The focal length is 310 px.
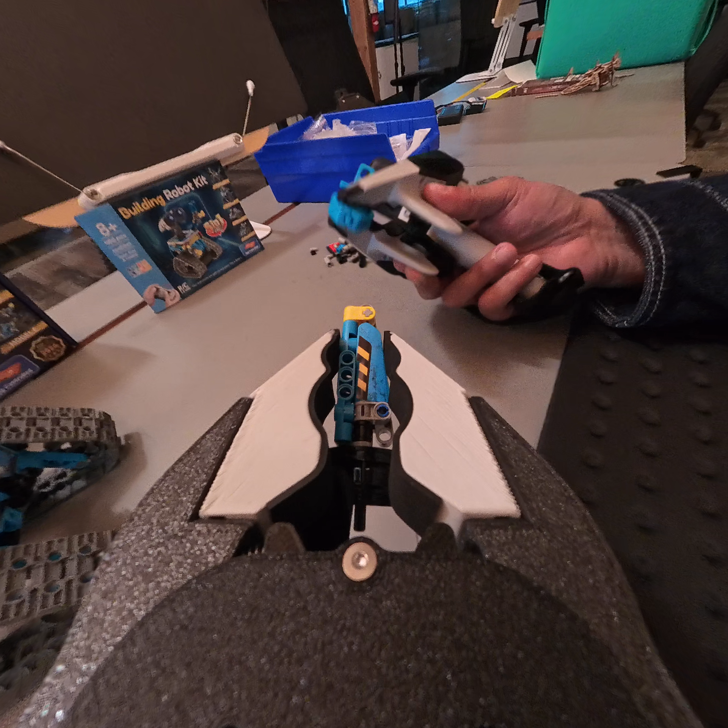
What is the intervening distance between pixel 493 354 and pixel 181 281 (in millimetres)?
405

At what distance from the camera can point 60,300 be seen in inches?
87.83

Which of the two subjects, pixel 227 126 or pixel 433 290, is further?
pixel 227 126

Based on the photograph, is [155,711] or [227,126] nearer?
[155,711]

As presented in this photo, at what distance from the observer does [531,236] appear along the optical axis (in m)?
0.223

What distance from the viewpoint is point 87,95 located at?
13.11 inches

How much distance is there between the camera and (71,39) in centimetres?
32.1

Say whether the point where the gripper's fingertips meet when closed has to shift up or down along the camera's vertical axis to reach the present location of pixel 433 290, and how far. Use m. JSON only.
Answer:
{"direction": "up", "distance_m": 0.043}

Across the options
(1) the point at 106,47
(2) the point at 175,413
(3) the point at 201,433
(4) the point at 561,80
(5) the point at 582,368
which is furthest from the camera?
(4) the point at 561,80

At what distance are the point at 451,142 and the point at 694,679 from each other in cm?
87.4

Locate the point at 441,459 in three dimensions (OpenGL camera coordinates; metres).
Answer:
(0.019, -0.023, -0.074)

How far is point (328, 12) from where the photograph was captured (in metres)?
1.214

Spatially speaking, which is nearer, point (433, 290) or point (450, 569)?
point (450, 569)

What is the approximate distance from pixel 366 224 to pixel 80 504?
296 mm

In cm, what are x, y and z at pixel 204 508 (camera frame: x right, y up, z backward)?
(-3.3, -3.0, -6.3)

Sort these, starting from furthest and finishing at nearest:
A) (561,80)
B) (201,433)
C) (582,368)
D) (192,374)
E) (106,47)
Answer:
(561,80) → (106,47) → (192,374) → (201,433) → (582,368)

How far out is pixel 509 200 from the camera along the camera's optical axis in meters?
0.212

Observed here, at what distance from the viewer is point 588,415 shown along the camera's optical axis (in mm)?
190

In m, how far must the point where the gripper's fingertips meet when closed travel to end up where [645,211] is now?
0.213

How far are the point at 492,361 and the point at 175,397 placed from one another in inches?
11.67

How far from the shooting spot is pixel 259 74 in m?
0.433

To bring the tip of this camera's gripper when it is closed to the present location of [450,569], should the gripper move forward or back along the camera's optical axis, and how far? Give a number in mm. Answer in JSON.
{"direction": "back", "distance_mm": 102}

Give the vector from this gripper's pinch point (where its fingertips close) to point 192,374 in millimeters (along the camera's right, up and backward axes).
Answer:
(-176, -25, -162)

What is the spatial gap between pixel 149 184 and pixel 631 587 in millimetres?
540

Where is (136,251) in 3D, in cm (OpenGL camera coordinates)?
(-27.8, 13.7, -37.3)

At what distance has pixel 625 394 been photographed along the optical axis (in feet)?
0.637

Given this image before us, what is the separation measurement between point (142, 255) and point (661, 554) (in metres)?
0.523
